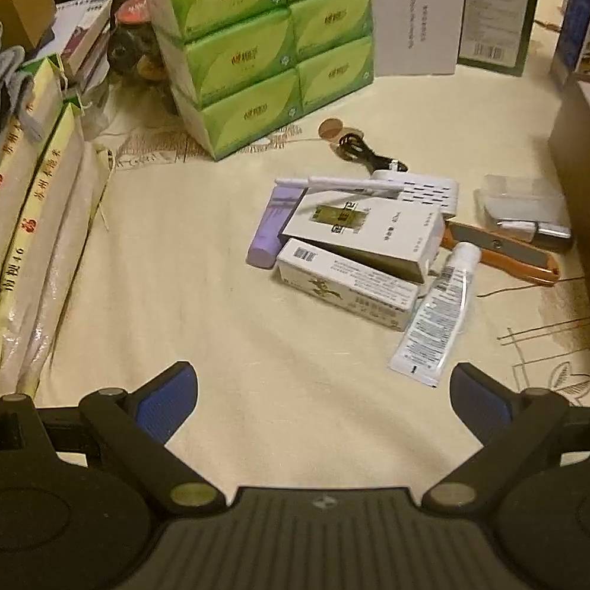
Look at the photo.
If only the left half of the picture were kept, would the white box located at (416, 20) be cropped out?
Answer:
yes
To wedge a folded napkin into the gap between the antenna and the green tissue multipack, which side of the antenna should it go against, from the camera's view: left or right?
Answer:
left
